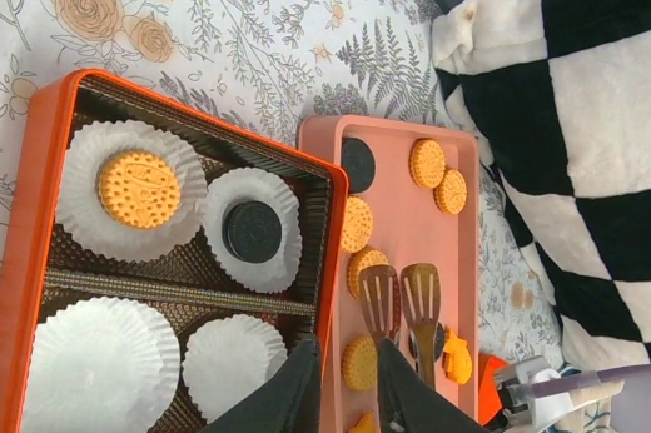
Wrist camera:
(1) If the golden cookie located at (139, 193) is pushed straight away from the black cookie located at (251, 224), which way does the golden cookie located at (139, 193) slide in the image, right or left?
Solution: left
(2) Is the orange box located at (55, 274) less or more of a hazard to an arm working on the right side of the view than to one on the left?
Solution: less
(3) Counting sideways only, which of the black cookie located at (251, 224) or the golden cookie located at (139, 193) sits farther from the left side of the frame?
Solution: the black cookie
